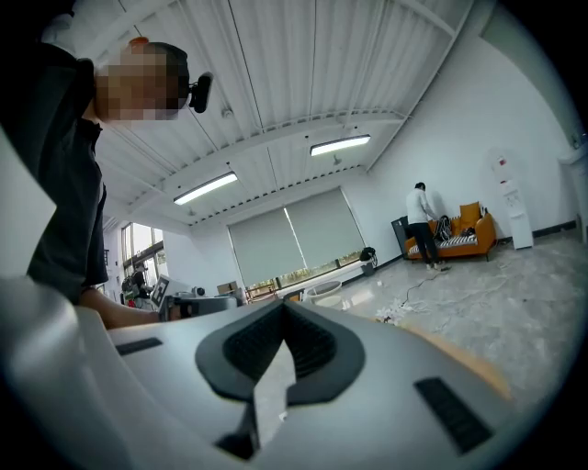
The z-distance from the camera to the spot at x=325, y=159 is 2.85 metres.
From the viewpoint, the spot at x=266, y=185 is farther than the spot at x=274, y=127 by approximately 1.53 metres.
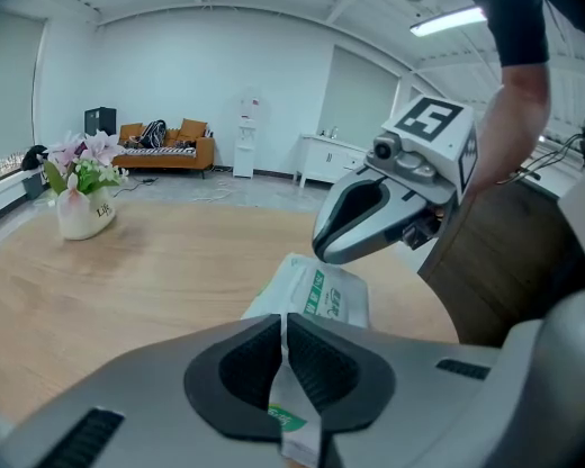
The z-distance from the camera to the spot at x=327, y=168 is 2.52 metres.
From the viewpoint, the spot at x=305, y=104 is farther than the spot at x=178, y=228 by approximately 2.03 metres.
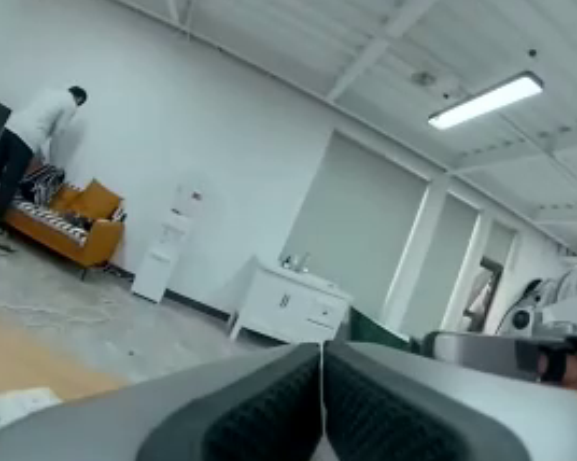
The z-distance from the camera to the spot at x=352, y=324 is 3.51 metres.
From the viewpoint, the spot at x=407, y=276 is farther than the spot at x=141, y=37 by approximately 0.84 metres.
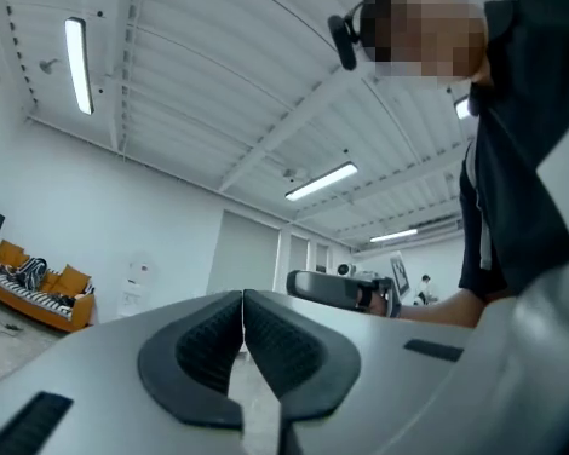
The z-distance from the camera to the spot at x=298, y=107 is 1.65 metres.
